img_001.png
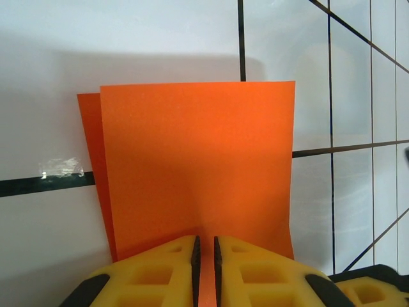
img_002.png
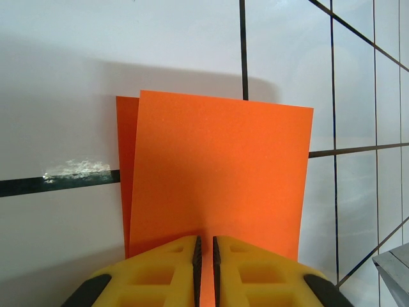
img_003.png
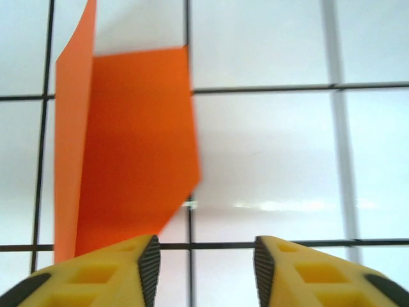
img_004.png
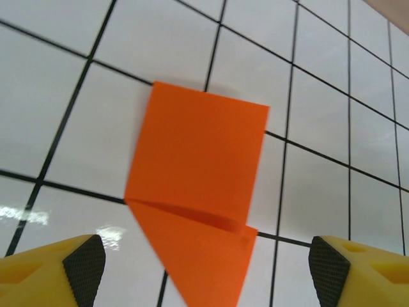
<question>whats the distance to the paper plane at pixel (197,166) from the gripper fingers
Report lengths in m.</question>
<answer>About 0.11 m.</answer>
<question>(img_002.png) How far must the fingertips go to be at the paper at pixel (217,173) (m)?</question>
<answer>Distance is 0.03 m.</answer>
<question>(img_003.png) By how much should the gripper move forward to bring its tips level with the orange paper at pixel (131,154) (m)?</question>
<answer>0.08 m in the pointing direction.</answer>
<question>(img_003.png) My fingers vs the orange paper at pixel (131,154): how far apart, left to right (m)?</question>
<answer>Should be 0.05 m to the left.</answer>
